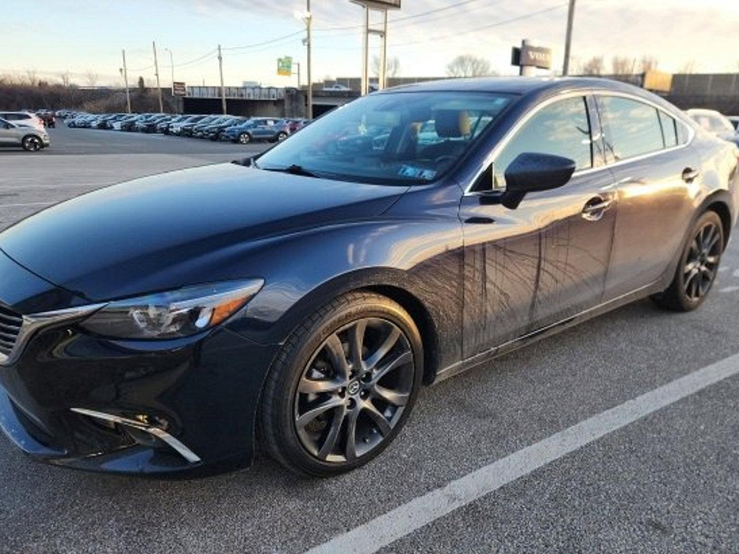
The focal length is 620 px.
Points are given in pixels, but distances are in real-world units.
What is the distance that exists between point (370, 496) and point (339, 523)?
21cm

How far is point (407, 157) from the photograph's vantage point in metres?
3.13

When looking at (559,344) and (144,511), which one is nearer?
(144,511)

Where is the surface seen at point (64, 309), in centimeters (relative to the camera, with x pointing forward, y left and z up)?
(207, 101, -11)

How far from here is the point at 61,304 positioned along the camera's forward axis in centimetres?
208

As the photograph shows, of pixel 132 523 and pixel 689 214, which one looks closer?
pixel 132 523

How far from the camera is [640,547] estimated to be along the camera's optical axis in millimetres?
2163

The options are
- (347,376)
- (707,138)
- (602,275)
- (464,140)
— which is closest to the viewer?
(347,376)

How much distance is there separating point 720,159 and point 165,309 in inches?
164

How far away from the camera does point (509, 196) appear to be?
2887mm

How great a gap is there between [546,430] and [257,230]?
5.51ft

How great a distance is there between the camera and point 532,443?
2831 mm

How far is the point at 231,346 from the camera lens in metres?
2.11

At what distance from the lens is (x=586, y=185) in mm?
3353

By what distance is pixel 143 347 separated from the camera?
2.02m

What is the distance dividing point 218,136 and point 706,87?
143ft

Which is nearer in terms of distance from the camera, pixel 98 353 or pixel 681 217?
pixel 98 353

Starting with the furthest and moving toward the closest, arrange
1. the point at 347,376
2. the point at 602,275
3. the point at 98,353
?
the point at 602,275, the point at 347,376, the point at 98,353

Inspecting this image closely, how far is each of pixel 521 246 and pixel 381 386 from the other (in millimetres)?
977

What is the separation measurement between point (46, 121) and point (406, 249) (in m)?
63.3

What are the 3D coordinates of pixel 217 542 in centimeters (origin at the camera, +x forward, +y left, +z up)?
(219, 54, -94)

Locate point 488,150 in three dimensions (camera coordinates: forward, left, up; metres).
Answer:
(2.93, -0.56, 0.60)

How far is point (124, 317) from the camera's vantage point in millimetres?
2039
